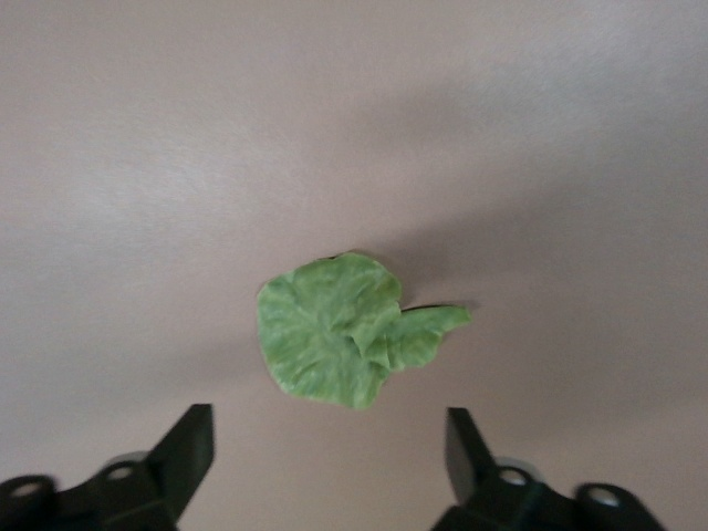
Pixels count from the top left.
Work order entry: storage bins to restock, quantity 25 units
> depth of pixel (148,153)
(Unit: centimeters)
26.1cm.
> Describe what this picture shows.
A green, leaf-like piece that looks like lettuce lies on a plain pale surface, with two black gripper fingers at the bottom edge of the view.
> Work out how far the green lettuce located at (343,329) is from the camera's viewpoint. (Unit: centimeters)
28.9cm.
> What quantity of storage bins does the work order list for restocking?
The work order lists 25 units.
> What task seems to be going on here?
The gripper seems to be positioned to pick up the green leaf-like item.
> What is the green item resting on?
A plain pale surface
